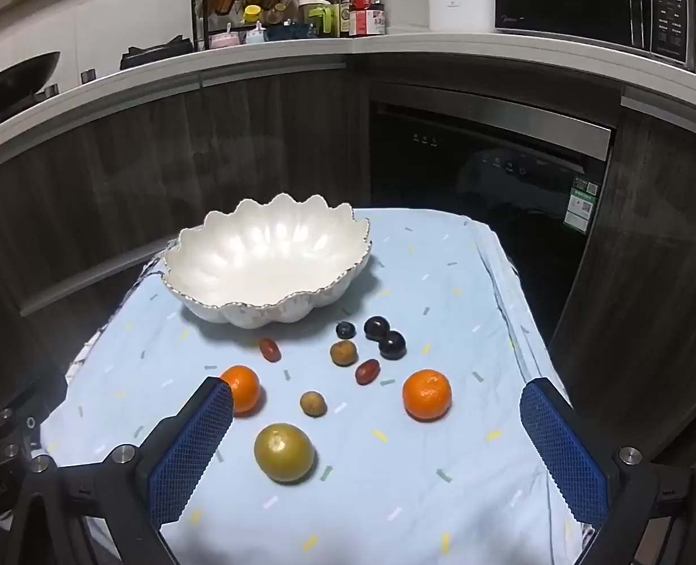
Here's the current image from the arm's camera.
Which sits closer to the camera, the built-in dishwasher at pixel <492, 162> or pixel <117, 372>, in this frame? It looks like pixel <117, 372> is nearer.
Give me the range from the camera to pixel <592, 292>. Roughly 0.47 meters from the viewpoint.
Can you tell how far the curved white counter at pixel <429, 46> is from the camera? Around 0.53 meters.
the depth at the white cooker at pixel <460, 6>? About 0.66 meters.
Can you see whether the blue cloth at pixel <372, 538> or pixel <419, 257> is farther from the camera? Pixel <419, 257> is further.
How far from pixel <419, 257> is the curved white counter at pixel <429, 46>? My estimate is 0.40 meters.
Camera-to-pixel <610, 213> range? About 0.40 meters from the camera.
Are the camera and pixel <607, 225> separated by more than 0.28 meters? True or false? True
